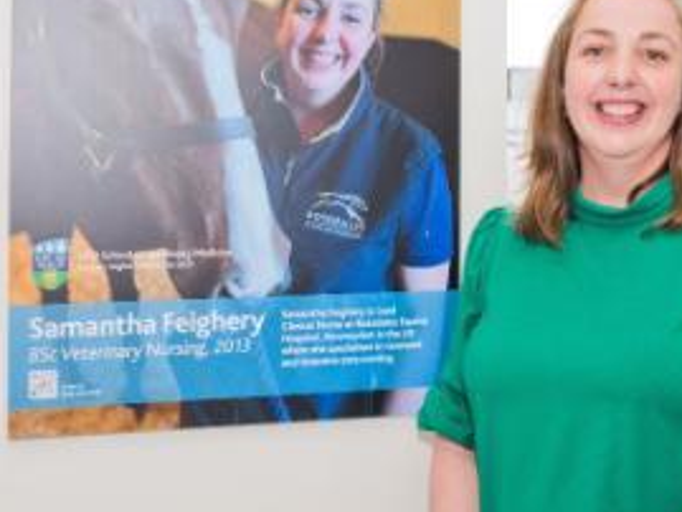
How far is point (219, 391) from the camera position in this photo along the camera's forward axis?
165 cm

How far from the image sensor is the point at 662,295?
132cm

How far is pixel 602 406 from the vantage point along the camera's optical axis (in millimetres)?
1315

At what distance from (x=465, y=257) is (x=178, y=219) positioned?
0.43 m

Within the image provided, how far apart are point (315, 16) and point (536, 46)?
76cm

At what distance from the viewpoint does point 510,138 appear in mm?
2096

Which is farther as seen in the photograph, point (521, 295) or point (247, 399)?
point (247, 399)

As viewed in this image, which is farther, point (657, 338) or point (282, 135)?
point (282, 135)

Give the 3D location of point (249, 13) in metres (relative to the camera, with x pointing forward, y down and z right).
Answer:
(1.66, -0.35, -0.13)

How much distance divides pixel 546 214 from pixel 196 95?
0.54m

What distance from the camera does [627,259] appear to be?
53.5 inches

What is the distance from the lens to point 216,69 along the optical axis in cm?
165

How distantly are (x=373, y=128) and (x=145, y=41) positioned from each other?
36cm

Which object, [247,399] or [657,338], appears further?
[247,399]

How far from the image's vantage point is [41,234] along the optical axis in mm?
1574

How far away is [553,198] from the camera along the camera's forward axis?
1.45 metres

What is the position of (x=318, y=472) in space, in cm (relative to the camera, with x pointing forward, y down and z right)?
(171, 33, -3)

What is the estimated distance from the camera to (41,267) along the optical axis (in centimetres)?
158

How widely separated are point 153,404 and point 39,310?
8.3 inches

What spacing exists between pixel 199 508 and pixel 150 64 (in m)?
0.65

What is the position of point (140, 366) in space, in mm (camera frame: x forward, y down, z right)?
(1619, 160, -289)
